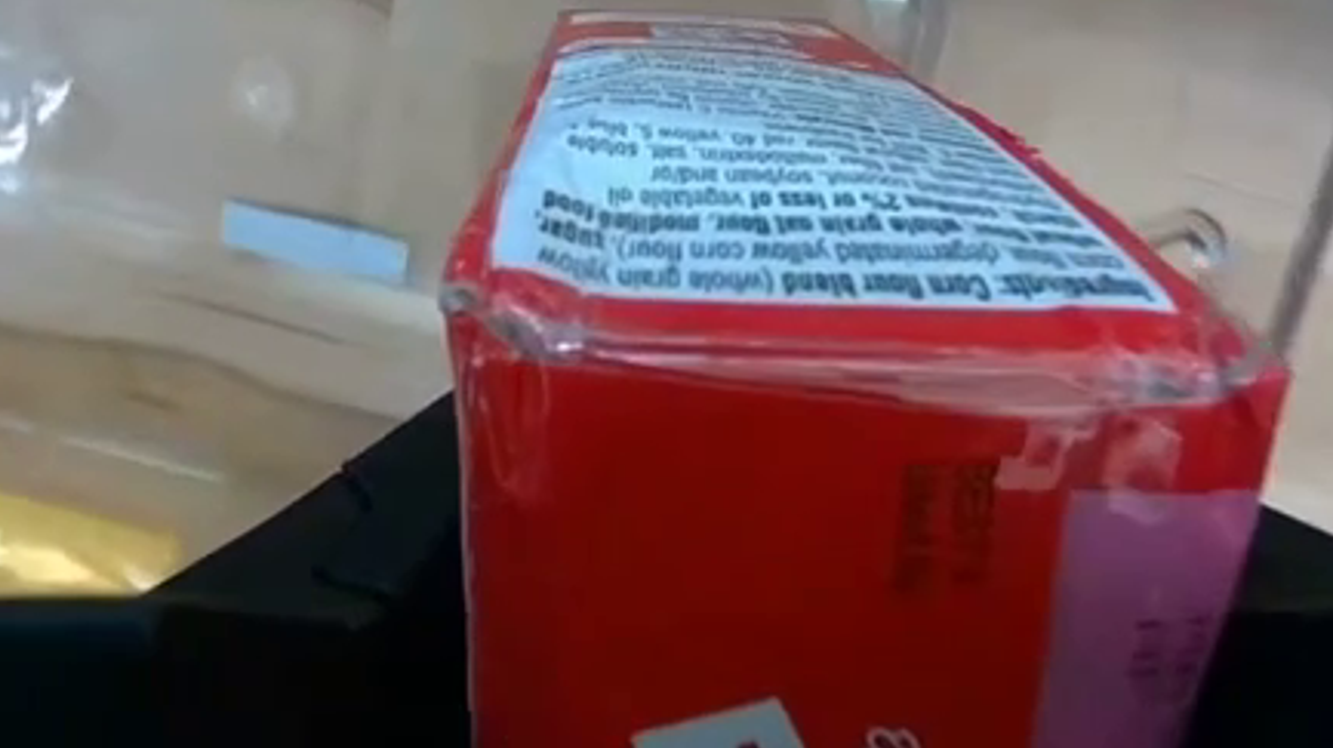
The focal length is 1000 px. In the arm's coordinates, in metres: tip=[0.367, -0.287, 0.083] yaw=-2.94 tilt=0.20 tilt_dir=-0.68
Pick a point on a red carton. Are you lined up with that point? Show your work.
Red carton: at (841, 481)
Going straight down, the gripper lands at: (744, 402)
Offset right in the image ≈ 0.007 m
Offset up in the image ≈ 0.017 m, ignoring height (the point only appears below the landing spot because of the viewpoint)
Image right, in the arm's axes = (cos(yaw), sin(yaw)) = (cos(-2.94), sin(-2.94)) = (-0.980, -0.200)
Image up, in the arm's axes = (-sin(yaw), cos(yaw)) = (0.200, -0.980)
Move = offset right × image right + offset up × image up = 0.007 × (-0.980, -0.200) + 0.017 × (0.200, -0.980) = (-0.003, -0.018) m
Target = tip + move = (0.367, -0.287) + (-0.003, -0.018) = (0.364, -0.305) m
Distance to move = √((-0.003)² + (-0.018)²) = 0.018 m
Lined up (within 0.02 m)? 0.018 < 0.02, so yes
